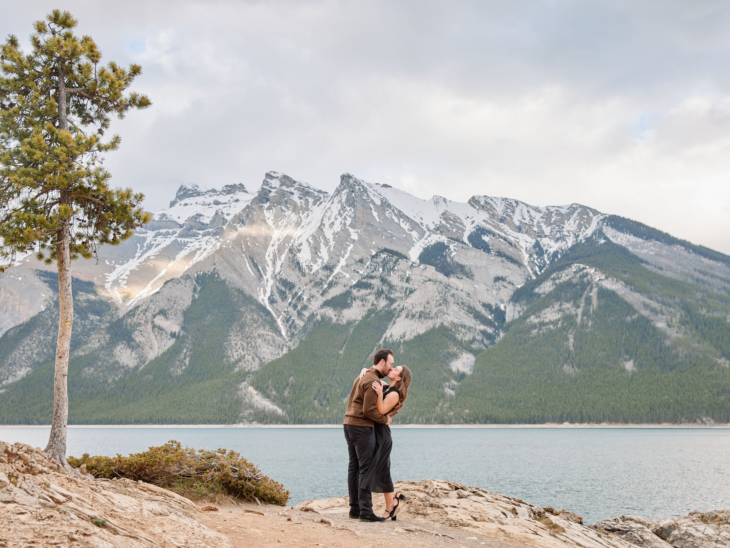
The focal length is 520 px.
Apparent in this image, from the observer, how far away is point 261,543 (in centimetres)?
832

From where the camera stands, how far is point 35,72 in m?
15.0

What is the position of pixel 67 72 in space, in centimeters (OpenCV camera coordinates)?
(-876, -593, 1540)

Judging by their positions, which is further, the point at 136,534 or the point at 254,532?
the point at 254,532

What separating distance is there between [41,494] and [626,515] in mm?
19748

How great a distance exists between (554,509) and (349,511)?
734 cm

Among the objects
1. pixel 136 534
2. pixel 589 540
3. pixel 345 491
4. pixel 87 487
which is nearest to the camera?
pixel 136 534

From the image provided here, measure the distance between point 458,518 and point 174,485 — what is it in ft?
23.6

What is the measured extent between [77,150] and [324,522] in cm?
1165

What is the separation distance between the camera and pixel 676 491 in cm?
4616

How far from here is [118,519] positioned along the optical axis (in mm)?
7511

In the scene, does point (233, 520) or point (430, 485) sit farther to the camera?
point (430, 485)

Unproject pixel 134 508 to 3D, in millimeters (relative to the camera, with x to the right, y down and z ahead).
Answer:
(-3768, 3833, 8536)

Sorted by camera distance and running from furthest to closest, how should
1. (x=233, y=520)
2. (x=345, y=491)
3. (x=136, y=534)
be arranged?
1. (x=345, y=491)
2. (x=233, y=520)
3. (x=136, y=534)

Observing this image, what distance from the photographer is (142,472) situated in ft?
44.5

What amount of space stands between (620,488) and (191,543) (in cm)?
5051

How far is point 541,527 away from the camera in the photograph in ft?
40.4

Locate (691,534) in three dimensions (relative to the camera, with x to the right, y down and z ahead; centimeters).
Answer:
(1107, 881, 1754)

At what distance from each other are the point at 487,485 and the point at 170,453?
3833 centimetres

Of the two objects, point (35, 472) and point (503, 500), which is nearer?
point (35, 472)

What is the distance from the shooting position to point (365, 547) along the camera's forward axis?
835 cm

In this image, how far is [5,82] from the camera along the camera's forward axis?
576 inches

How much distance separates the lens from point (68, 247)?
47.9 feet
